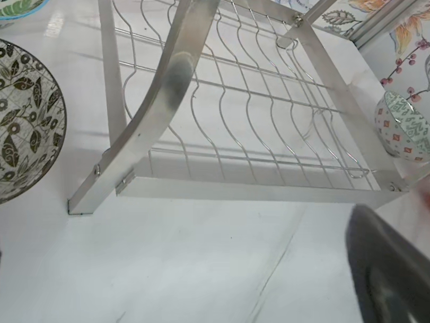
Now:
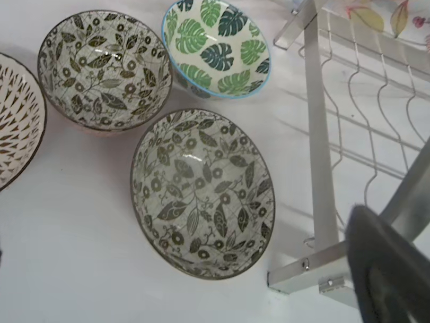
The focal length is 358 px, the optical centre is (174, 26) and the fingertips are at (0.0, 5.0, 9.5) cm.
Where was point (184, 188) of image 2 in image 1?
out of view
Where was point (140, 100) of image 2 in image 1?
out of view
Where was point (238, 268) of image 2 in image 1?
[27, 183]
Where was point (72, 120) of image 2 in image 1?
out of view
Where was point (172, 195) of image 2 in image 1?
out of view
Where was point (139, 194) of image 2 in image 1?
out of view
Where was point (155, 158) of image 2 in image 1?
out of view
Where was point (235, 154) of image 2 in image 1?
[18, 77]
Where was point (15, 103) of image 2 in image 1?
out of view
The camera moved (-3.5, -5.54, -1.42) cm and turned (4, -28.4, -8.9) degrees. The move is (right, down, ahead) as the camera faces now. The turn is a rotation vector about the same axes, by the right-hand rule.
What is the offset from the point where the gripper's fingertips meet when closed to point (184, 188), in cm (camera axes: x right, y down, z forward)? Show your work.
In image 1: out of view, so can't triangulate
Depth by eye ~ 31.5 cm
Right of the camera ~ 0.9 cm
Down from the camera ~ 13.4 cm
Offset = (right, down, depth) - fingertips = (0.9, 13.4, 31.5) - (0.0, 5.0, 9.5) = (0.9, 8.4, 22.0) cm
Would closing now pinch that exact spot? no
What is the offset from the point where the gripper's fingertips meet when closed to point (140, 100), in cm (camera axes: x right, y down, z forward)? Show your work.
In image 1: out of view, so can't triangulate
Depth by eye ~ 34.3 cm
Right of the camera ~ -3.3 cm
Down from the camera ~ 6.6 cm
Offset = (right, down, depth) - fingertips = (-3.3, 6.6, 34.3) - (0.0, 5.0, 9.5) = (-3.3, 1.6, 24.8) cm
Would closing now pinch that exact spot? no
